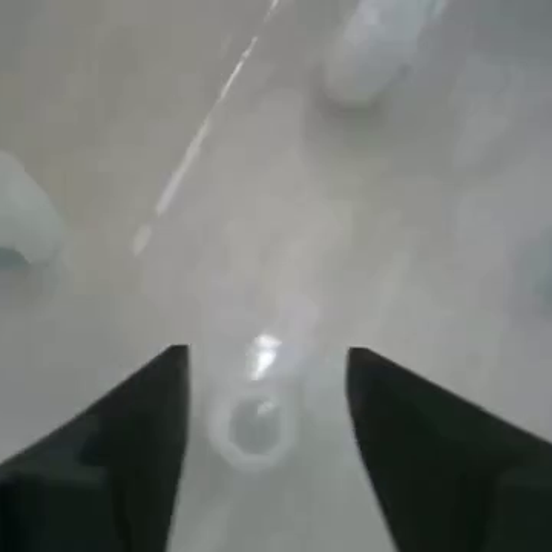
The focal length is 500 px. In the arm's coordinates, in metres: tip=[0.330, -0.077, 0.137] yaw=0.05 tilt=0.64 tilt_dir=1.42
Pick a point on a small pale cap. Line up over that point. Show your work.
Small pale cap: pixel (253, 425)
Going straight down, the gripper lands at: (208, 395)
Offset right in the image ≈ 0.022 m
Offset up in the image ≈ -0.013 m
Image right, in the arm's axes = (cos(yaw), sin(yaw)) = (cos(0.05), sin(0.05)) = (0.999, 0.050)
Image up, in the arm's axes = (-sin(yaw), cos(yaw)) = (-0.050, 0.999)
Move = offset right * image right + offset up * image up = 0.022 * (0.999, 0.050) + (-0.013) * (-0.050, 0.999) = (0.023, -0.012) m
New position = tip + move = (0.330, -0.077) + (0.023, -0.012) = (0.353, -0.089) m
Length of the move = sqrt(0.023^2 + (-0.012)^2) = 0.026 m
Lined up before moving (within 0.02 m)? 0.026 >= 0.02, so no
